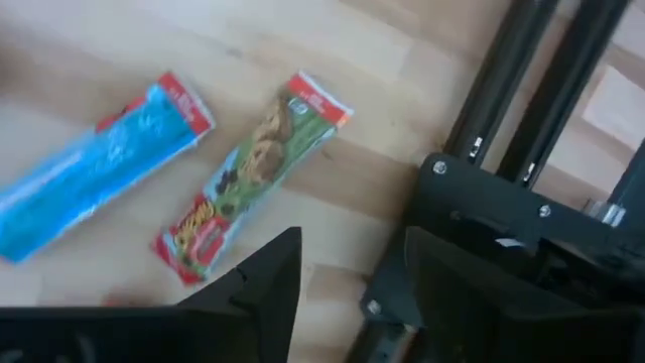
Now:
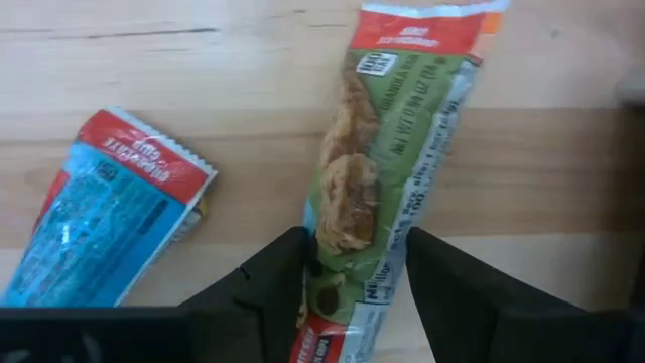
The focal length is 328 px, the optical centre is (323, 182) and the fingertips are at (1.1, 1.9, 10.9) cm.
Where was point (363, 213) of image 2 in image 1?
[269, 169]
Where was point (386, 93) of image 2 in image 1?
[299, 123]
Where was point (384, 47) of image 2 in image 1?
[302, 99]
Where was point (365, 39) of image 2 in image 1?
[295, 90]
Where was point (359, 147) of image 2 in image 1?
[279, 140]
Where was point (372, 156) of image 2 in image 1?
[284, 146]
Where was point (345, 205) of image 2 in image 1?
[262, 162]
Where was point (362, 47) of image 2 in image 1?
[292, 93]
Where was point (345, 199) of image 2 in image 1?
[263, 160]
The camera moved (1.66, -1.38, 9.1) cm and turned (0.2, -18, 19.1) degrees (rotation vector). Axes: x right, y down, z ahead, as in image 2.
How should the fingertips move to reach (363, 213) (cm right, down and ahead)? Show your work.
In image 1: (269, 169)
Lens distortion: small
With the camera's turn undone = (269, 169) rotated by (-0.2, 18, -19.1) degrees = (370, 171)
Shift in y = 171 - 213 = -42 px
Pixels from centre = 171 - 182 = -11 px
Depth = (focal length * move down - pixels from centre * move ahead) / shift = (328 * (-1.38) - (-11) * 9.1) / (-42) = (-452.64 - (-100.1)) / (-42) = -352.54 / (-42) = 8.4 cm
Right of the camera = (x - centre x) * depth / focal length = (363 - 323) * 8.4 / 328 = 1.0 cm
Down from the camera = (y - centre y) * depth / focal length = (213 - 182) * 8.4 / 328 = 0.8 cm
From the fingertips = (right, down, depth) - fingertips = (1.0, 0.8, 8.4) - (1.1, 1.9, 10.9) = (-0.1, -1.1, -2.5) cm
Between the fingers? no
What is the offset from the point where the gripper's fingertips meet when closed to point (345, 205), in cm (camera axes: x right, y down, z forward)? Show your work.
In image 1: (262, 162)
Lens distortion: small
With the camera's turn undone = (262, 162) rotated by (-0.2, 18, -19.1) degrees = (361, 167)
Shift in y = 167 - 205 = -38 px
Pixels from centre = 167 - 182 = -15 px
Depth = (focal length * move down - pixels from centre * move ahead) / shift = (328 * (-1.38) - (-15) * 9.1) / (-38) = (-452.64 - (-136.5)) / (-38) = -316.14 / (-38) = 8.3 cm
Right of the camera = (x - centre x) * depth / focal length = (345 - 323) * 8.3 / 328 = 0.6 cm
Down from the camera = (y - centre y) * depth / focal length = (205 - 182) * 8.3 / 328 = 0.6 cm
From the fingertips = (right, down, depth) - fingertips = (0.6, 0.6, 8.3) - (1.1, 1.9, 10.9) = (-0.5, -1.3, -2.6) cm
Between the fingers? no
